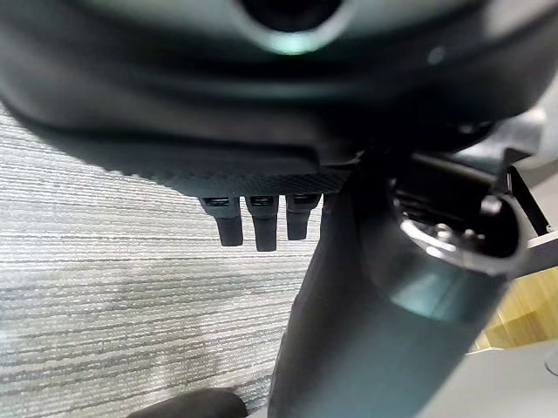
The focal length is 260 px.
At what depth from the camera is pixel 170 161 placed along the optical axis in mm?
67

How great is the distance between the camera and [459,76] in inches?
1.86

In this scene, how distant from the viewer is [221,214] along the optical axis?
12.3 centimetres

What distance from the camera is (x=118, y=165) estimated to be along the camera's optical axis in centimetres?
6.6

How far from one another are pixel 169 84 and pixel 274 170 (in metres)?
0.03

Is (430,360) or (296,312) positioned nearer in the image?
(430,360)

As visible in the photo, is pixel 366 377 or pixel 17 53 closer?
pixel 17 53

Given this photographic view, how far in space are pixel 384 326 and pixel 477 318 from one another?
1.9 cm

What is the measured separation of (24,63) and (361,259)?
75mm

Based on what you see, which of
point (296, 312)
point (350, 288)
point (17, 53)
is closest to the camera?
point (17, 53)

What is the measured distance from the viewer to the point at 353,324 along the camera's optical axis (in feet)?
0.22

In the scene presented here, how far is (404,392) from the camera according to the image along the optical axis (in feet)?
0.22

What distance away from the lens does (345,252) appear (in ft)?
0.23

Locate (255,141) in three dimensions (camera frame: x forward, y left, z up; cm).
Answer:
(6.1, 0.8, 1.8)

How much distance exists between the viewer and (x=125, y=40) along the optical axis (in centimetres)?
4.2

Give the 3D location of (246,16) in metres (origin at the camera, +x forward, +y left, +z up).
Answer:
(0.041, 0.007, 0.031)

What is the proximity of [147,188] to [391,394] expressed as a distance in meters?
0.28

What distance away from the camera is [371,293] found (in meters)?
0.06

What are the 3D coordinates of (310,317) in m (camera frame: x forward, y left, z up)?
(0.084, -0.006, -0.031)

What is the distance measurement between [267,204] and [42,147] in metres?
0.26

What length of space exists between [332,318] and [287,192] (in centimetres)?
4.4

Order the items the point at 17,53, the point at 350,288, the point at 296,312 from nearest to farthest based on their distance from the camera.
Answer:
1. the point at 17,53
2. the point at 350,288
3. the point at 296,312
